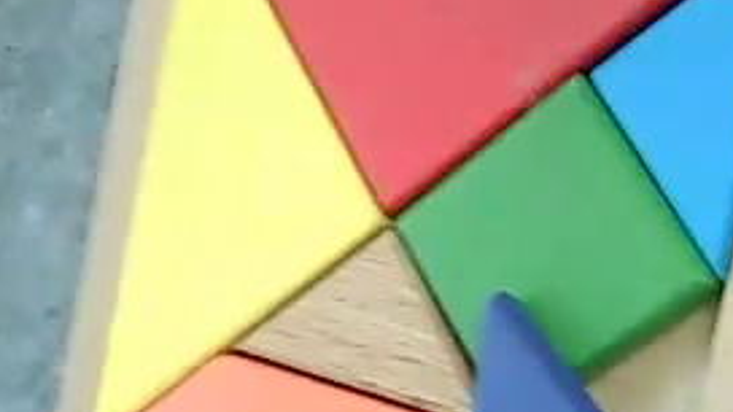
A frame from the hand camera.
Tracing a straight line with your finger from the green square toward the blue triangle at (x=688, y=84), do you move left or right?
Right
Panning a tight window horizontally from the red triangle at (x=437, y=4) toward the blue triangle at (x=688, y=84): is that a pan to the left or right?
Right
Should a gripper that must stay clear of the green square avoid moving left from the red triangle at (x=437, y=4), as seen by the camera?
No
